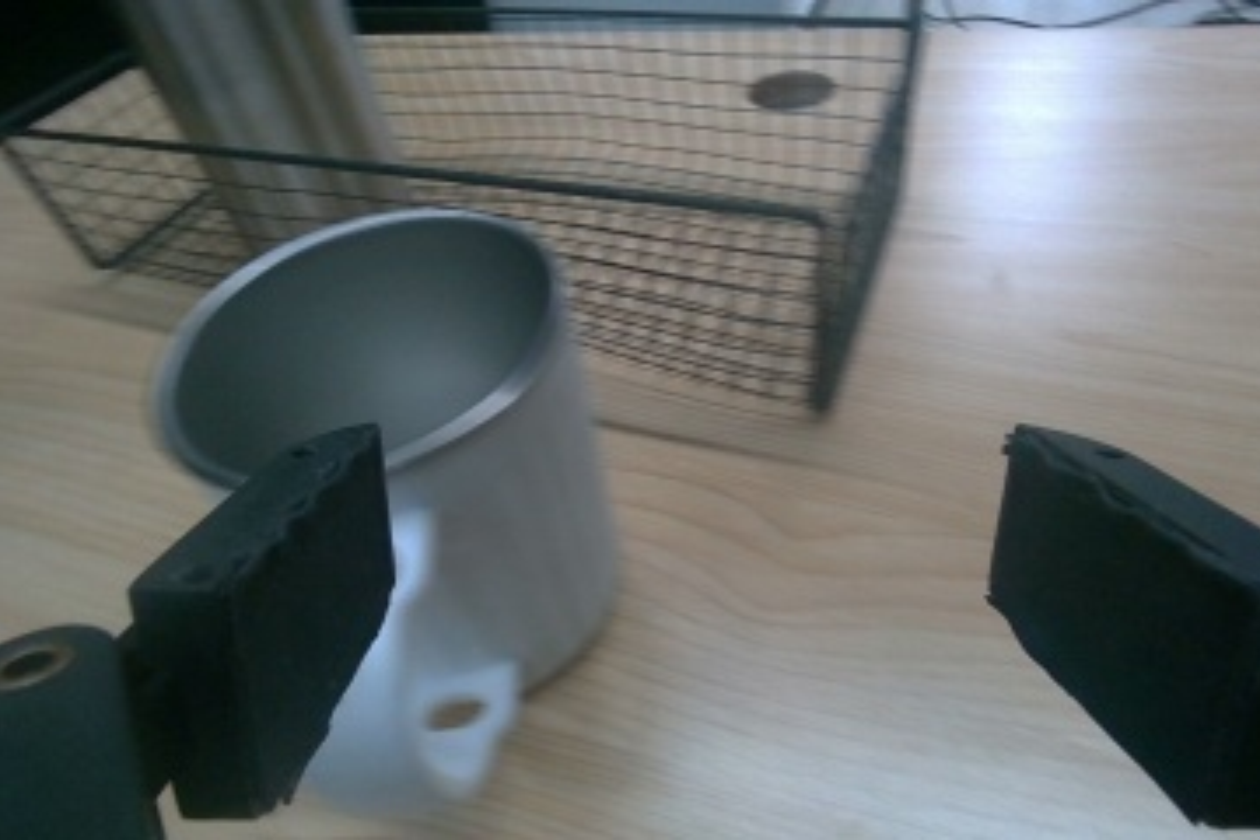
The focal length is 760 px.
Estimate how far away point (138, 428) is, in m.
0.304
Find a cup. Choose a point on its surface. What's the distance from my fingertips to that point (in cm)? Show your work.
Where the fingertips would meet: pixel (685, 463), depth ≈ 11.2 cm
Cup: pixel (393, 323), depth ≈ 20.1 cm
Forward = object depth - fingertip depth = 20.1 - 11.2 = 8.9 cm
Right of the fingertips ≈ -7.0 cm
Down from the fingertips ≈ -3.2 cm
Distance = sqrt(forward^2 + right^2 + down^2) = sqrt(8.9^2 + (-7.0)^2 + (-3.2)^2) = 11.8 cm
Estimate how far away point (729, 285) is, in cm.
31.1
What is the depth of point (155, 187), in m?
0.454
